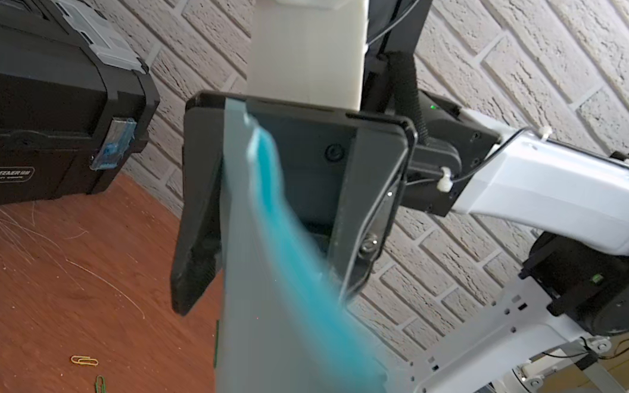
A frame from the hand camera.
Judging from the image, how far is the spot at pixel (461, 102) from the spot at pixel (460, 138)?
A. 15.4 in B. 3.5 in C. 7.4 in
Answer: A
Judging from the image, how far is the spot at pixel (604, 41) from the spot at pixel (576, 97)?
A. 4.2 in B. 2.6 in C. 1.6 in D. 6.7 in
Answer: B
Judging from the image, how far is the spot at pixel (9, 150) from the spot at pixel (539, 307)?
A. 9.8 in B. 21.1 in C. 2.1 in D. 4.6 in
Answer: B
